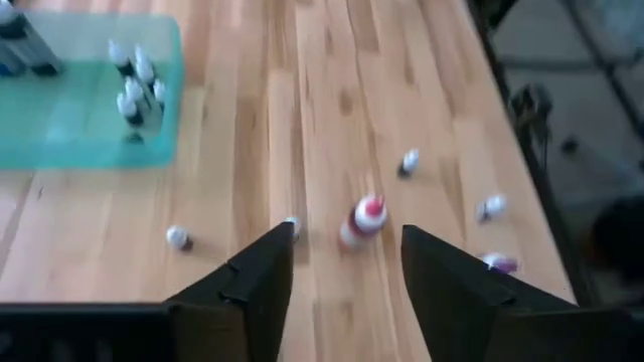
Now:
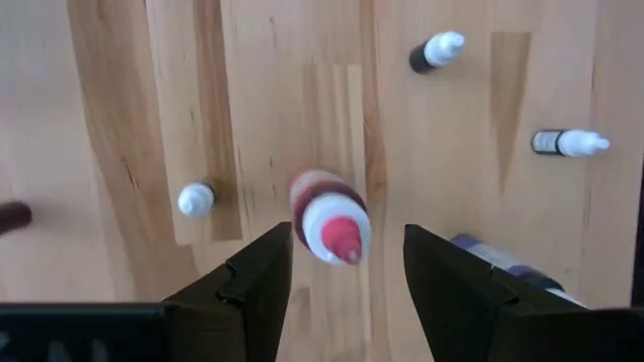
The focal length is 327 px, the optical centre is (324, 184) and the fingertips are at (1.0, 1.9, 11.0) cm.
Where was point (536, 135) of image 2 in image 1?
[476, 209]
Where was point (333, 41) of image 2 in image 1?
[357, 164]
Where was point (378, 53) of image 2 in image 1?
[380, 170]
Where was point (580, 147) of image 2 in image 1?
[494, 204]
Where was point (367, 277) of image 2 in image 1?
[389, 296]
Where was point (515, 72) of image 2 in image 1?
[454, 176]
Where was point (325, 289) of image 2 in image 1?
[362, 302]
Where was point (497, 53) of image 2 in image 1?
[443, 168]
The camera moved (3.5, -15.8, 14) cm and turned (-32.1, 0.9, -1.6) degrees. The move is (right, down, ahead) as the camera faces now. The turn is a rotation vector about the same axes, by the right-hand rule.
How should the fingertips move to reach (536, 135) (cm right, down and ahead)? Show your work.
Same point in image 1: (476, 209)
Lens distortion: small
Corrected for the turn = (476, 209) rotated by (32.1, -0.9, 1.6) degrees = (490, 18)
Parallax in y = 18 − 135 = -117 px
Pixels from centre = 18 − 184 = -166 px
Depth = (focal length × move down − pixels from centre × move ahead) ÷ parallax = (327 × (-15.8) − (-166) × 14) ÷ (-117) = (-5166.6 − (-2324)) ÷ (-117) = -2842.6 ÷ (-117) = 24.3 cm
Right of the camera ≈ 15.9 cm
Down from the camera ≈ -3.7 cm
From the fingertips = (right, down, depth) − fingertips = (15.9, -3.7, 24.3) − (1.0, 1.9, 11.0) = (14.9, -5.6, 13.3) cm
Between the fingers? no
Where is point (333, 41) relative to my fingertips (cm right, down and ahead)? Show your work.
Same point in image 1: (357, 164)
Lens distortion: small
Corrected for the turn = (357, 164) rotated by (32.1, -0.9, 1.6) degrees = (362, -49)
Parallax in y = -49 − 41 = -90 px
Pixels from centre = -49 − 184 = -233 px
Depth = (focal length × move down − pixels from centre × move ahead) ÷ parallax = (327 × (-15.8) − (-233) × 14) ÷ (-90) = (-5166.6 − (-3262)) ÷ (-90) = -1904.6 ÷ (-90) = 21.2 cm
Right of the camera = (x − centre x) × depth ÷ focal length = (333 − 324) × 21.2 ÷ 327 = 0.6 cm
Down from the camera = (y − centre y) × depth ÷ focal length = (41 − 184) × 21.2 ÷ 327 = -9.3 cm
From the fingertips = (right, down, depth) − fingertips = (0.6, -9.3, 21.2) − (1.0, 1.9, 11.0) = (-0.4, -11.2, 10.2) cm
Between the fingers? no
